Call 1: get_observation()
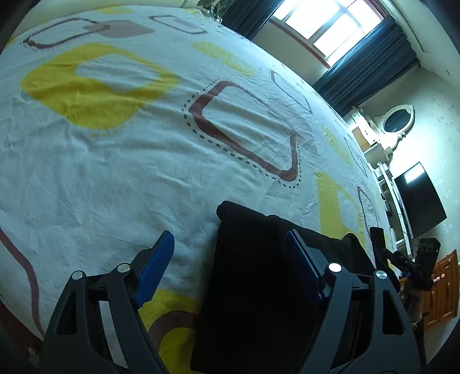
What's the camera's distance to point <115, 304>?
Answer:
4.4 cm
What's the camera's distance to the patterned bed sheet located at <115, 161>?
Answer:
13.5 cm
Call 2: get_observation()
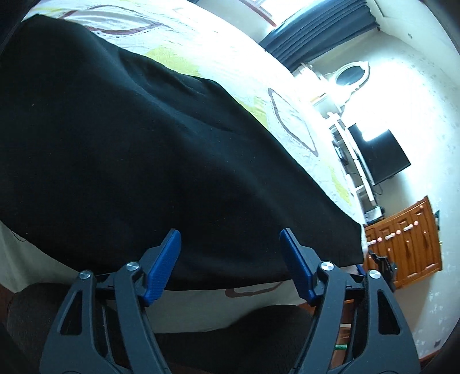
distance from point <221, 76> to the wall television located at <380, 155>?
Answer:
193.1 cm
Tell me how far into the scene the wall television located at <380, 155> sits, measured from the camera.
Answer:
135.3 cm
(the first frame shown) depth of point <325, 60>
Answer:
215.1 cm
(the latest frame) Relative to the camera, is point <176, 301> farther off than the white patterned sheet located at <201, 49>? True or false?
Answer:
False
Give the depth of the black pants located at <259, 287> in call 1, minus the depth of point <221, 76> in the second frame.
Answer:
-16.1 cm
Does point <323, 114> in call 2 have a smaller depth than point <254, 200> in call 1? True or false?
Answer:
False
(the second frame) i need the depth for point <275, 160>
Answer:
23.6 cm
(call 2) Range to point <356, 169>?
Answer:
154.8 cm
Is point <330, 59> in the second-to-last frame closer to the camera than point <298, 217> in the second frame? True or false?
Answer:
False
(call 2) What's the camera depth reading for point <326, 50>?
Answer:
217.6 cm
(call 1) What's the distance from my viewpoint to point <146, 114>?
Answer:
18.0 cm
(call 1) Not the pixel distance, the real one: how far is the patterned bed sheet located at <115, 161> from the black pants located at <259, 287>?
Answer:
16.8 cm
